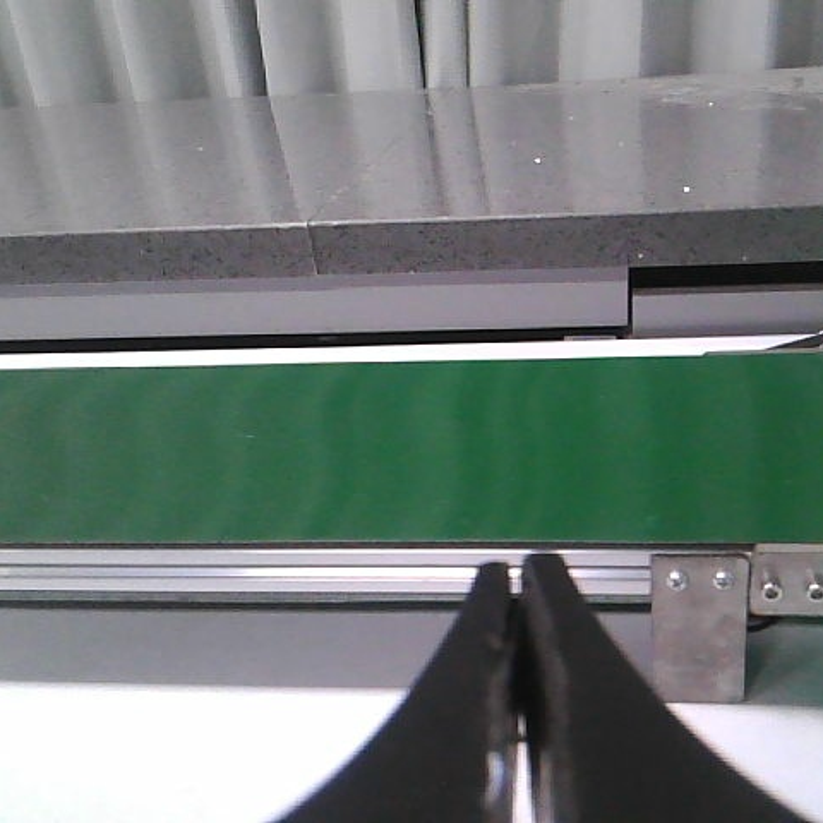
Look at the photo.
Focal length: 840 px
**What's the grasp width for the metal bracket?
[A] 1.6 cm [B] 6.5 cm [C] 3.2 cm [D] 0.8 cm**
[C]

